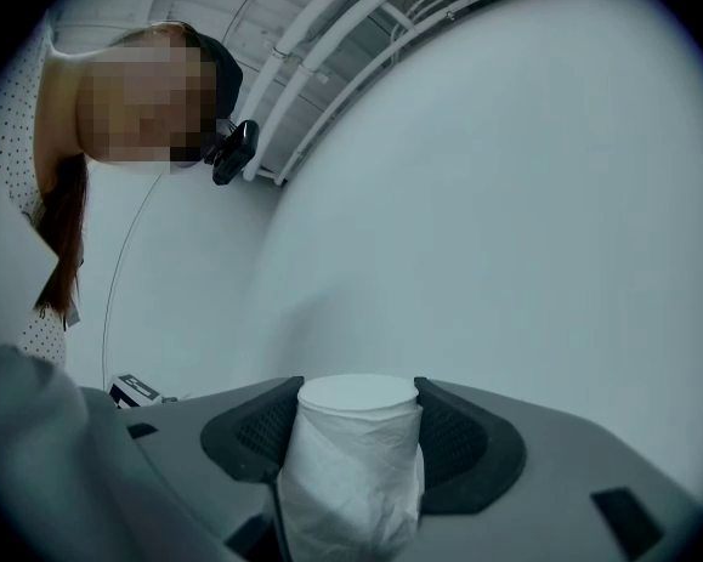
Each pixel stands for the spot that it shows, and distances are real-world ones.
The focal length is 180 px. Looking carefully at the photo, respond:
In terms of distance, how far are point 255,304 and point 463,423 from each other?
86.2 cm

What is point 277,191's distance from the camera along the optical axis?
154.3 cm

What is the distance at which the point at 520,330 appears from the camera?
3.65 inches

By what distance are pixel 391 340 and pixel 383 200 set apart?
0.202 meters

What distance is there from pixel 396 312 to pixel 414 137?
0.959 ft

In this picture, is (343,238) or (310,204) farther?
(310,204)

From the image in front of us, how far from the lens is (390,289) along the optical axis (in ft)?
0.646

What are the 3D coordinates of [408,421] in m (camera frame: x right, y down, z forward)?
(0.025, 0.061, 0.065)

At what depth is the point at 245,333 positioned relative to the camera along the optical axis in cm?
78.0

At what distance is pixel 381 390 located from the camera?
0.079 metres

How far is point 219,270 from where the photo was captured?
1035 mm

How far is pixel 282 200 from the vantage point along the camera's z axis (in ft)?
3.984

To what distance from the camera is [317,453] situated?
0.058 m

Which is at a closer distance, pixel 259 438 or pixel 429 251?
pixel 259 438

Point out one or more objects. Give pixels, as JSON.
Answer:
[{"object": "roll", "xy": [353, 478]}]

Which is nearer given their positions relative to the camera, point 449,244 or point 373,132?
point 449,244

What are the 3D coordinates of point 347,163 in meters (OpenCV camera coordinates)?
(-0.011, -0.320, 0.453)

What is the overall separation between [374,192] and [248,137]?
8.38 inches
